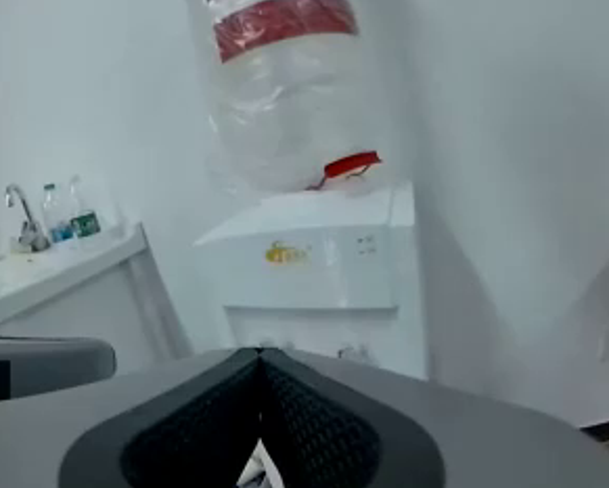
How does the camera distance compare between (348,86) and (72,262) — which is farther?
(72,262)

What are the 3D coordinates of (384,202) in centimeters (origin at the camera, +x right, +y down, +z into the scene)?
(9.2, -4.6, 36.0)

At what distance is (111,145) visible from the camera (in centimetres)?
67.9

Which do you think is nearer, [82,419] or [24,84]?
[82,419]

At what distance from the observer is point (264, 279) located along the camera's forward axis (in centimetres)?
38.2

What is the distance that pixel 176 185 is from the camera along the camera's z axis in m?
0.67

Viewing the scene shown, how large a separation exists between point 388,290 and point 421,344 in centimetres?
8.6

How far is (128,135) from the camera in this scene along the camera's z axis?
25.66 inches

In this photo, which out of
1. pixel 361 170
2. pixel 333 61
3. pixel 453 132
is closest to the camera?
pixel 333 61

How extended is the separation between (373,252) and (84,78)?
82.6 centimetres

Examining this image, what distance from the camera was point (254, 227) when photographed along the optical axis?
1.213ft

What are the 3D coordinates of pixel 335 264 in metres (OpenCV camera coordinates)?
(0.034, 0.023, 0.345)

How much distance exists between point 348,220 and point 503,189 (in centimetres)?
34.9

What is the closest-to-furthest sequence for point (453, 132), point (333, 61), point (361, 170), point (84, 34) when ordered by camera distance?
point (333, 61) → point (361, 170) → point (453, 132) → point (84, 34)

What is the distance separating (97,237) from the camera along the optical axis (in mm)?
694

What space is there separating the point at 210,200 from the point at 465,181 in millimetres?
503

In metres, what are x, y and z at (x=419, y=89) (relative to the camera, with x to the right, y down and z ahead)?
(0.198, -0.250, 0.476)

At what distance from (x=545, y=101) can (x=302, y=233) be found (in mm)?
463

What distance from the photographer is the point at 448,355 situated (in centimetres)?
65.4

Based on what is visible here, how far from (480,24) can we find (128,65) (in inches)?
28.49

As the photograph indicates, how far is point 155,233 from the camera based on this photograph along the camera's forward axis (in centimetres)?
74.1

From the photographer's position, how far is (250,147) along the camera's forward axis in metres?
0.39
